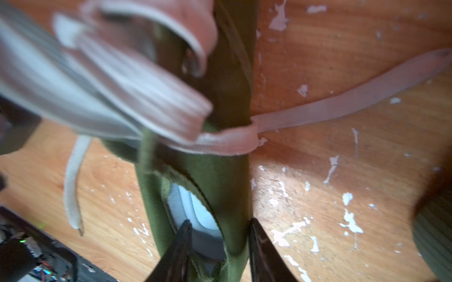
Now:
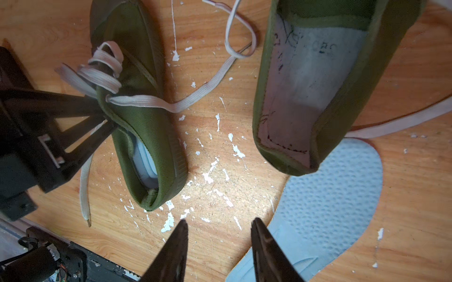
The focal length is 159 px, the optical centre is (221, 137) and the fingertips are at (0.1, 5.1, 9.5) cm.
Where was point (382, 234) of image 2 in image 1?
out of view
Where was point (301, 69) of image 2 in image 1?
out of view
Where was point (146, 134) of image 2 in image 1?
[219, 195]
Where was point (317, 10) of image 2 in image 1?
out of view
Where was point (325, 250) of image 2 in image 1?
out of view
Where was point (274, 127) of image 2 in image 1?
out of view
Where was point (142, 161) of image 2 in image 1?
[181, 204]
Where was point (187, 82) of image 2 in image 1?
[290, 80]
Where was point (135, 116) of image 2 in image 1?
[208, 166]
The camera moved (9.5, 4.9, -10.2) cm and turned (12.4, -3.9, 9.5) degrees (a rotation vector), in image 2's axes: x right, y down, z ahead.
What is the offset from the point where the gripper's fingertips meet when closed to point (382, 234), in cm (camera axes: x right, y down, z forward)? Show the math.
In image 1: out of view, so can't triangulate
Estimated depth ≈ 16.2 cm
Right of the camera ≈ 16.5 cm
Down from the camera ≈ 9.3 cm
From the fingertips = (right, down, depth) - fingertips = (16.5, 9.3, 16.2) - (0.1, 5.1, 9.5) = (16.4, 4.2, 6.7) cm
Is that point where the fingertips would close? no
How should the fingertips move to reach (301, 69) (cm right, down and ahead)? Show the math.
In image 1: out of view, so can't triangulate
Estimated depth ≈ 15.4 cm
Right of the camera ≈ 7.8 cm
Down from the camera ≈ -6.2 cm
From the fingertips = (right, down, depth) - fingertips = (7.8, -6.2, 15.4) - (0.1, 5.1, 9.5) = (7.7, -11.3, 5.9) cm
Is that point where the fingertips would close? no
